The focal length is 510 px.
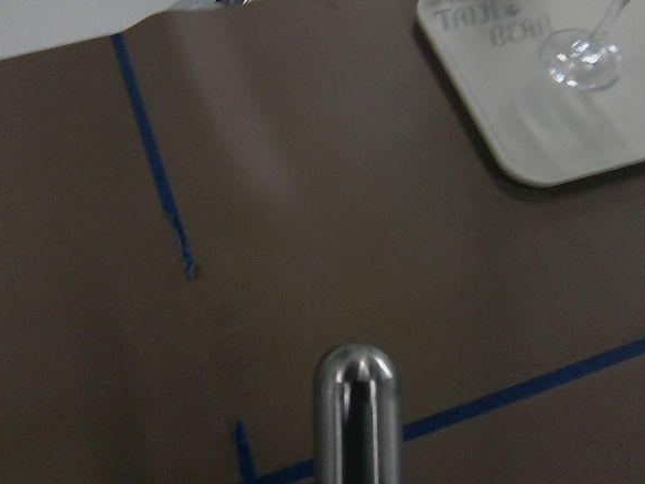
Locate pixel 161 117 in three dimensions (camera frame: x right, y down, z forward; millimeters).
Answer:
(-130, -100, 413)

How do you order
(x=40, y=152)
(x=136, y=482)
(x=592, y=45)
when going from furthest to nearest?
1. (x=592, y=45)
2. (x=40, y=152)
3. (x=136, y=482)

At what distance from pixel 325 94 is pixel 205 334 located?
21.8 cm

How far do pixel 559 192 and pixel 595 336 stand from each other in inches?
4.43

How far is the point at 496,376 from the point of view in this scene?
1.123 feet

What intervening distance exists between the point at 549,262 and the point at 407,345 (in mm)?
124

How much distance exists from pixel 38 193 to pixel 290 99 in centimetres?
20.7

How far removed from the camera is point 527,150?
1.343ft

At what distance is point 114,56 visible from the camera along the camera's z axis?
0.436 metres

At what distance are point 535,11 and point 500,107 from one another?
4.70 inches

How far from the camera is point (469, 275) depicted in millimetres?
369

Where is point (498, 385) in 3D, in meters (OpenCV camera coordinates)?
(0.117, 0.095, 0.340)

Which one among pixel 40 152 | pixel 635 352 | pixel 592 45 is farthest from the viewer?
pixel 592 45

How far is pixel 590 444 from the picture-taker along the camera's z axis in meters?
0.328

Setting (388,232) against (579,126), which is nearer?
(388,232)

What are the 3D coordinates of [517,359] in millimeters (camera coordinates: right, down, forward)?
(132, 80, 347)

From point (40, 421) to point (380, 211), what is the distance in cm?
26.8

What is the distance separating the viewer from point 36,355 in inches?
13.30

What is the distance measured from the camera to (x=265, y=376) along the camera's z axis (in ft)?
1.106

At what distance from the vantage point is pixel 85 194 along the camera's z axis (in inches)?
15.11

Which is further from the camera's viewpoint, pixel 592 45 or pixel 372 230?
pixel 592 45

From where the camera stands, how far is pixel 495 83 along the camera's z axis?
0.435 meters

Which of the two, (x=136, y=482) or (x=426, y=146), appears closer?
(x=136, y=482)
